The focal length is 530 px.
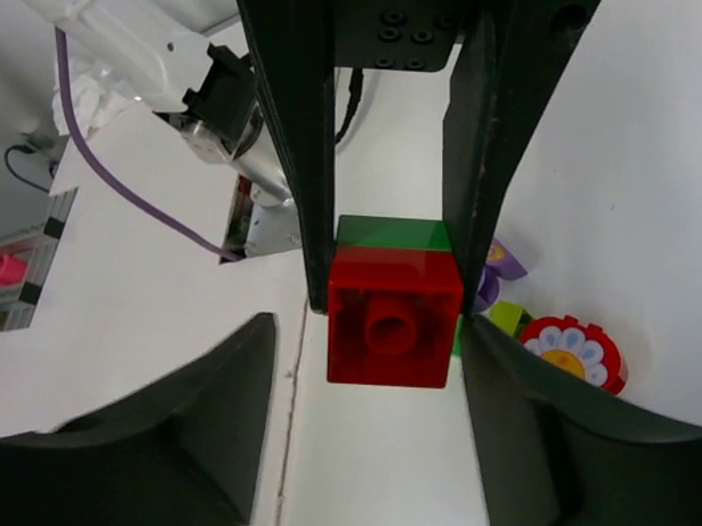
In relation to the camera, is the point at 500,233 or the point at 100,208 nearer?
the point at 500,233

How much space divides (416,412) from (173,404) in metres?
0.333

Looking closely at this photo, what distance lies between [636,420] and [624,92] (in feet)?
1.312

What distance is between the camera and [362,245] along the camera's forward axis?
0.460ft

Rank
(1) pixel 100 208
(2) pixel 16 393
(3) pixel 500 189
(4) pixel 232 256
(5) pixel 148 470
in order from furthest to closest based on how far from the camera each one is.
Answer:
(1) pixel 100 208, (2) pixel 16 393, (4) pixel 232 256, (3) pixel 500 189, (5) pixel 148 470

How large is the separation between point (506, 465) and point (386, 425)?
1.049 ft

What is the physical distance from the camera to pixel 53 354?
0.716 m

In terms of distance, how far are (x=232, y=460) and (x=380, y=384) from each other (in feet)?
0.152

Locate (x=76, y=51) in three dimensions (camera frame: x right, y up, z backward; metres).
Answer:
(-0.469, 0.363, -0.905)

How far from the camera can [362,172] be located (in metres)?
0.528

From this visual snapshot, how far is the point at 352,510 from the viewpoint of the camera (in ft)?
1.302

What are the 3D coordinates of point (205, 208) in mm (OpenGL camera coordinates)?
(-177, 67, -649)

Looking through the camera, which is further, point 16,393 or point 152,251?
point 16,393

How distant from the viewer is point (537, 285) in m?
0.381

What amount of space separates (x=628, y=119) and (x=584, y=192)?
0.221 feet

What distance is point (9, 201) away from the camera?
133.4cm

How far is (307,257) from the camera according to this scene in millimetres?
135

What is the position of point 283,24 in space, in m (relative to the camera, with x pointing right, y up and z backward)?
(-0.013, 0.048, -0.104)

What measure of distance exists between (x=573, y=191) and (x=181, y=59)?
1.063ft

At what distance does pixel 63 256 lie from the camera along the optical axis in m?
0.811

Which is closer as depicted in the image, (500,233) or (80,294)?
(500,233)

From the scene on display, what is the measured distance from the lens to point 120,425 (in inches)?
3.01

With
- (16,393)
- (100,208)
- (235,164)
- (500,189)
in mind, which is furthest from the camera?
(100,208)
